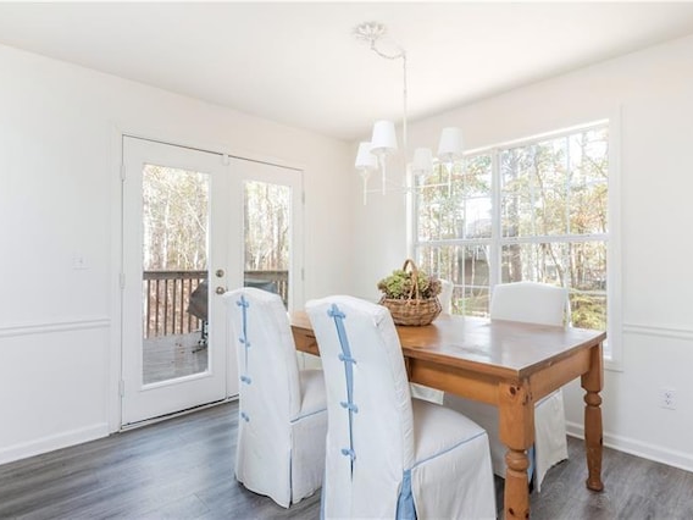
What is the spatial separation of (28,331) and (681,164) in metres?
3.80

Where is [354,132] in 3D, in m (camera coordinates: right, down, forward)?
(0.08, -1.21, 3.98)

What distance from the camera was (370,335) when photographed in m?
1.41

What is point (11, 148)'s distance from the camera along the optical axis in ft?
8.00

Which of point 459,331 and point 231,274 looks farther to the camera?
point 231,274

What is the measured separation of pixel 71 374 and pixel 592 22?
356cm

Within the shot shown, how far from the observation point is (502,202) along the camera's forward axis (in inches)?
124

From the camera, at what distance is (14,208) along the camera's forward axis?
2437mm

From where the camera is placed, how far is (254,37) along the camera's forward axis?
230 cm

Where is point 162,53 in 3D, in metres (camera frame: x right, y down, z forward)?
(-1.08, -1.22, 2.49)

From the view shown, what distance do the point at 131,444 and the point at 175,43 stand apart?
93.8 inches

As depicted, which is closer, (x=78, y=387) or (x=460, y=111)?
(x=78, y=387)

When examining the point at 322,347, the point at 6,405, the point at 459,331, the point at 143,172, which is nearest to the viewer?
the point at 322,347

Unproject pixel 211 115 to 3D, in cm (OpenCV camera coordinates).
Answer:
(-104, -112, 327)

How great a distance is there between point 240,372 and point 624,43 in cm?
276

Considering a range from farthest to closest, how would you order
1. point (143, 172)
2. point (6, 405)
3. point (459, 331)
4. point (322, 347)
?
point (143, 172) → point (6, 405) → point (459, 331) → point (322, 347)

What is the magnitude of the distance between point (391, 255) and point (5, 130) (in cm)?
286

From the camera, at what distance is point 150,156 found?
9.71ft

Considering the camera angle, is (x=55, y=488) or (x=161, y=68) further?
(x=161, y=68)

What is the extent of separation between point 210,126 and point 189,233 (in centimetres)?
85

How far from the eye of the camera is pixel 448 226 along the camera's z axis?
11.5 ft

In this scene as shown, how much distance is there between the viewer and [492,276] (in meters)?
3.18

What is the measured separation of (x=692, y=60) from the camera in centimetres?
224
